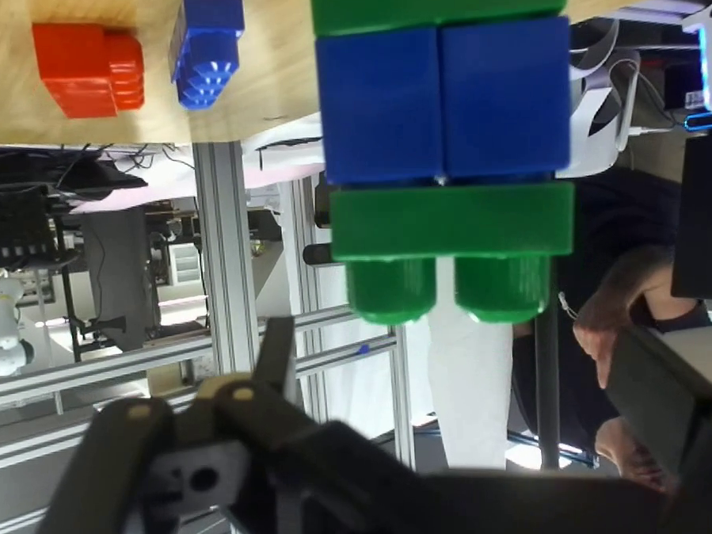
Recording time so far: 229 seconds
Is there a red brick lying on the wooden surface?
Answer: Yes, there is.
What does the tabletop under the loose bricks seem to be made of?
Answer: It seems to be made of light-coloured wood.
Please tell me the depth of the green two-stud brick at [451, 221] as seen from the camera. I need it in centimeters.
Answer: About 15.4 cm
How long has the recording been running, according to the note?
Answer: The recording has been running for 229 seconds.
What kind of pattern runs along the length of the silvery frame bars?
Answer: Long straight grooves
